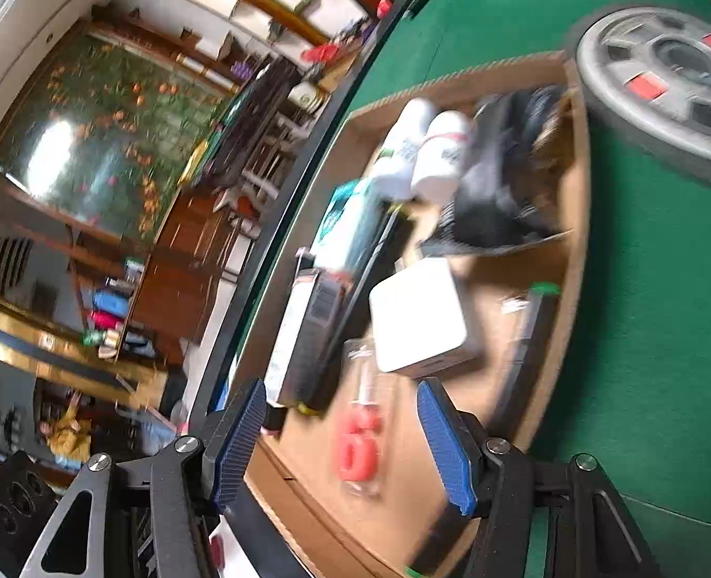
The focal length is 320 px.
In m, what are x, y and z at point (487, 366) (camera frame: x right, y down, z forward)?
(0.060, 0.035, 0.134)

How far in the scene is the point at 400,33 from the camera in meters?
0.360

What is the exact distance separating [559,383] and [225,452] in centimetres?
12.7

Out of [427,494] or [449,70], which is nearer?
[427,494]

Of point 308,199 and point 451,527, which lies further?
point 308,199

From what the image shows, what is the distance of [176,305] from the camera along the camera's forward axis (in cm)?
246.5

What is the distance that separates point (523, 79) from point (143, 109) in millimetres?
3211

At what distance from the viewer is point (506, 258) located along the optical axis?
14.5 cm

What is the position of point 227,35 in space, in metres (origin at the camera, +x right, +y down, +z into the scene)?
(-1.233, -2.555, 2.238)

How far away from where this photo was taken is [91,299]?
2.124 m

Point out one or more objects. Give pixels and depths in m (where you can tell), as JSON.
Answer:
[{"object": "white box", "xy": [417, 320], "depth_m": 0.139}, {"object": "green table", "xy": [655, 304]}, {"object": "red number-six candle", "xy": [360, 434], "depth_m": 0.166}, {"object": "round grey disc", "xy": [676, 82]}, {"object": "black marker", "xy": [526, 345]}]

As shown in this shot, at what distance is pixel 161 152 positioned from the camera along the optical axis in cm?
230.6

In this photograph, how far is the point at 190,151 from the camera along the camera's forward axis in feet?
8.137

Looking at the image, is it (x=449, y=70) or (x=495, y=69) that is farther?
(x=449, y=70)

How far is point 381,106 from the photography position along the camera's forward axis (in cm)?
22.3

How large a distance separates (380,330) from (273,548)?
18.4cm

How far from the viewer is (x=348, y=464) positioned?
0.527ft

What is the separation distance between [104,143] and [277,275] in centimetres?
301.2
